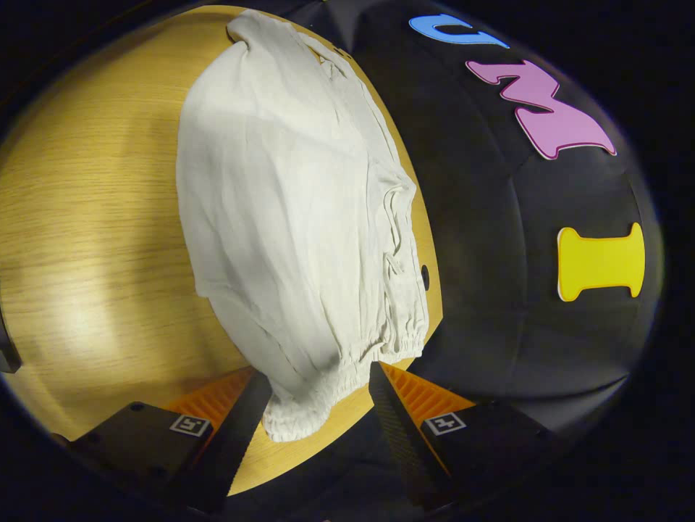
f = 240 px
Tell which is farther away: the point at 340,226 or the point at 436,209.
point at 436,209
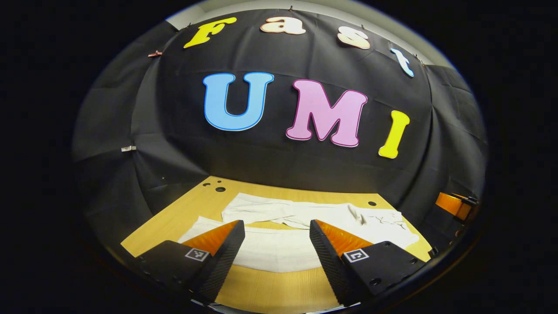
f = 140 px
Tell which is farther away: the point at 173,199 or the point at 382,238.
point at 173,199
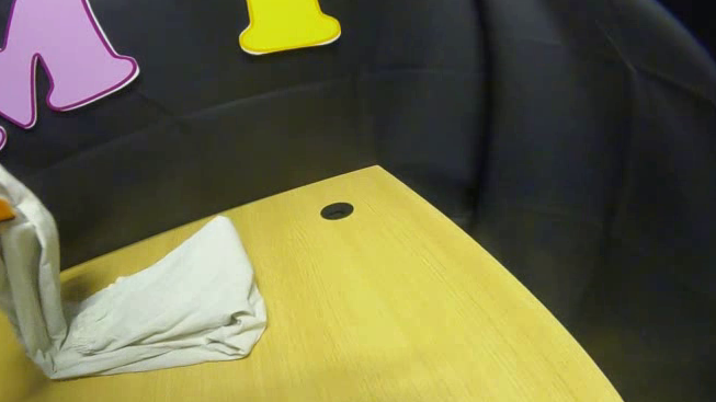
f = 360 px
Tell which is farther away: the point at 322,77 or the point at 470,125.
point at 470,125
